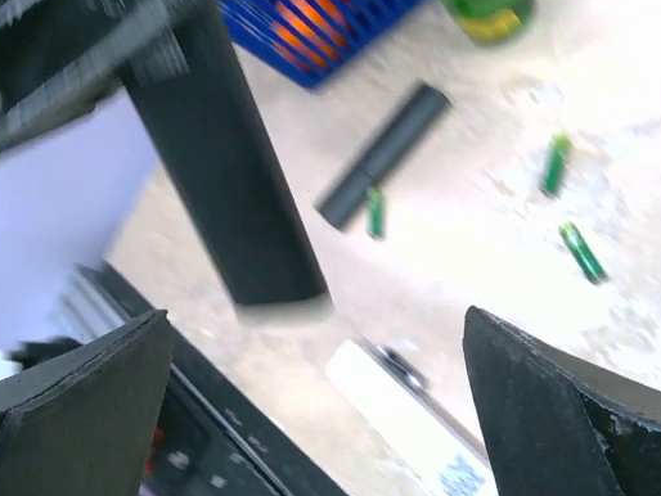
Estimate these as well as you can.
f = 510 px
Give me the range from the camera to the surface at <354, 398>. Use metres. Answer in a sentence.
The surface at <354, 398> sits 0.376 m from the camera.

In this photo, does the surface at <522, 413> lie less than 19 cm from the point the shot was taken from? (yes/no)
Yes.

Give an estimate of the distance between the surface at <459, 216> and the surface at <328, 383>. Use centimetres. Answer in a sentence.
distance from the surface at <459, 216> to the surface at <328, 383> is roughly 17.3 cm

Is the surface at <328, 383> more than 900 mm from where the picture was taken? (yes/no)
No.

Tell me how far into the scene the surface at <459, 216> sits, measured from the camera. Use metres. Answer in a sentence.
In camera coordinates, the surface at <459, 216> has a depth of 0.401 m.

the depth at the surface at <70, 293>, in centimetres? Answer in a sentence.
From where the picture was taken, the surface at <70, 293> is about 72.2 cm away.

